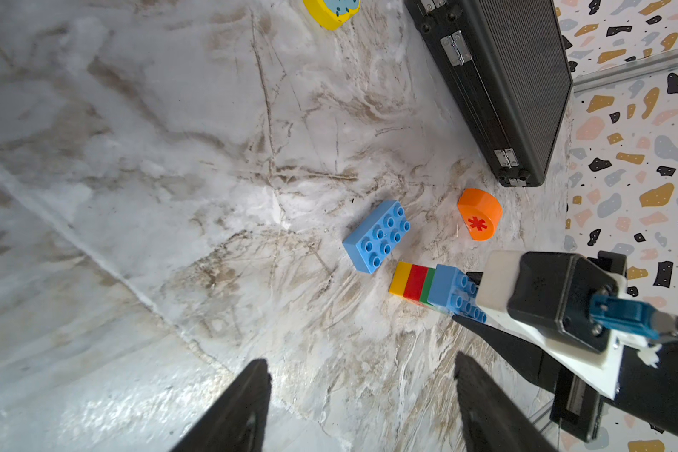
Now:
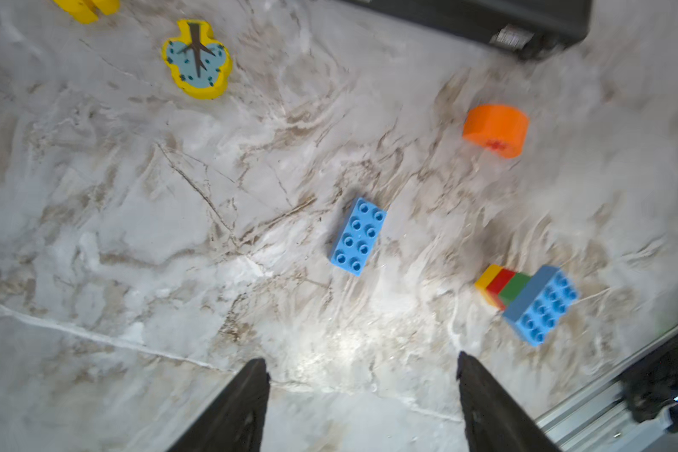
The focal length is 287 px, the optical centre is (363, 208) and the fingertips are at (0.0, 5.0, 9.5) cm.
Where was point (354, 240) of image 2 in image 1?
[382, 236]
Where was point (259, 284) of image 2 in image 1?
[271, 231]
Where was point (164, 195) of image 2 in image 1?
[227, 63]
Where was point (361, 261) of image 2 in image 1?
[379, 259]
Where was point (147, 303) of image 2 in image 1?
[120, 168]
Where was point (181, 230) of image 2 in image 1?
[222, 113]
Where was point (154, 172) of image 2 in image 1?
[231, 34]
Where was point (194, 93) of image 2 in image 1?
[316, 6]
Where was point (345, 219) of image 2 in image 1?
[374, 214]
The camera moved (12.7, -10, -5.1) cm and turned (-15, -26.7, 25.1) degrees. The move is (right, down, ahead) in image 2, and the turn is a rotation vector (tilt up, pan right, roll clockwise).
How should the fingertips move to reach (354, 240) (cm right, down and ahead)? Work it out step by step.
Same point in image 1: (382, 236)
Lens distortion: small
With the camera's turn undone = (382, 236) rotated by (15, 26.7, -25.1) degrees = (524, 114)
Shift in x = 524 − 354 = 170 px
Pixels from centre = 524 − 363 = 161 px
Depth = (focal length × move right − pixels from centre × move ahead) ÷ shift = (287 × 12.7 − 161 × (-5.1)) ÷ 170 = (3644.9 − (-821.1)) ÷ 170 = 4466 ÷ 170 = 26.3 cm
Right of the camera ≈ -0.8 cm
Down from the camera ≈ 2.7 cm
Offset = (right, down, depth) − fingertips = (-0.8, 2.7, 26.3) − (0.0, 5.0, 9.5) = (-0.8, -2.3, 16.8) cm
Between the fingers? no
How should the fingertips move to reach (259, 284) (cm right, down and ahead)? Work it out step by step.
Same point in image 1: (271, 231)
Lens distortion: small
With the camera's turn undone = (271, 231) rotated by (15, 26.7, -25.1) degrees = (406, 164)
Shift in x = 406 − 259 = 147 px
Pixels from centre = 406 − 363 = 43 px
Depth = (focal length × move right − pixels from centre × move ahead) ÷ shift = (287 × 12.7 − 43 × (-5.1)) ÷ 147 = (3644.9 − (-219.3)) ÷ 147 = 3864.2 ÷ 147 = 26.3 cm
Right of the camera ≈ -9.5 cm
Down from the camera ≈ 6.5 cm
Offset = (right, down, depth) − fingertips = (-9.5, 6.5, 26.3) − (0.0, 5.0, 9.5) = (-9.5, 1.5, 16.8) cm
Between the fingers? no
